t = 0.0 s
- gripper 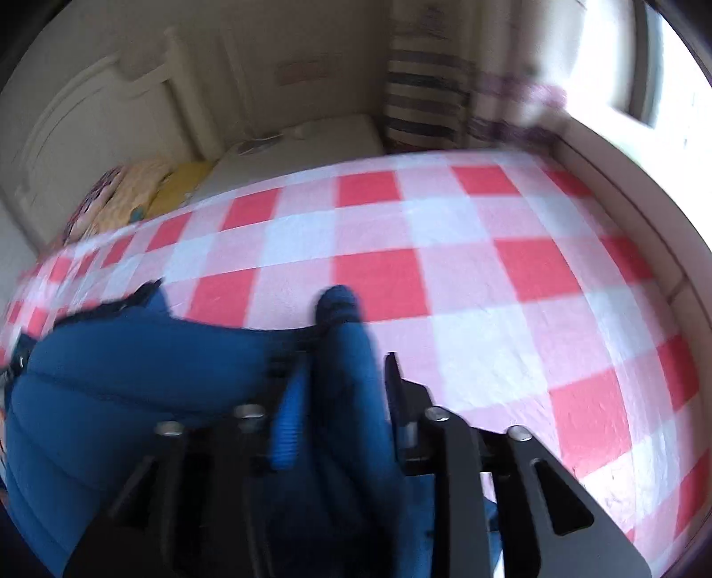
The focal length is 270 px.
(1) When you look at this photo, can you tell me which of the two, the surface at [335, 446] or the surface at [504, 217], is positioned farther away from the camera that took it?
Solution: It would be the surface at [504, 217].
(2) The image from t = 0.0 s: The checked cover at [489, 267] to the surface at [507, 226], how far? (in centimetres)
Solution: Somewhere around 5.1 cm.
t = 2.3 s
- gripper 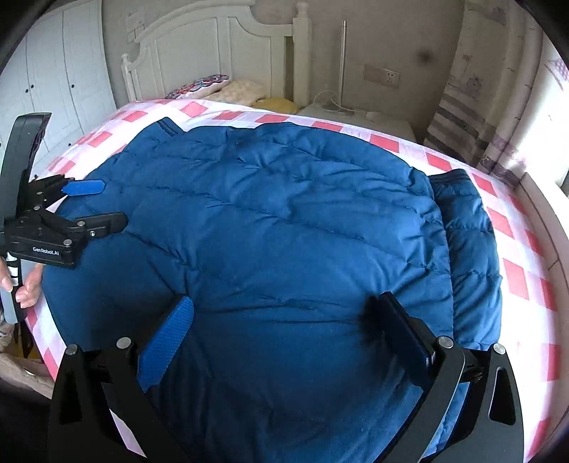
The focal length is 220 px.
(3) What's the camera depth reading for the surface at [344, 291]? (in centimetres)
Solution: 10.9 cm or so.
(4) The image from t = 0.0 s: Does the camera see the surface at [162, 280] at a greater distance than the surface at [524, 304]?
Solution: Yes.
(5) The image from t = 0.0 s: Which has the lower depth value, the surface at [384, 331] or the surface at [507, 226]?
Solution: The surface at [384, 331] sits closer.
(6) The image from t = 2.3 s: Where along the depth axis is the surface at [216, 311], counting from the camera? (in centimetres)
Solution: Roughly 10.9 cm from the viewpoint.
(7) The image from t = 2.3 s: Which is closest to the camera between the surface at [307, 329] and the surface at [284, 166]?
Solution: The surface at [307, 329], it seems.
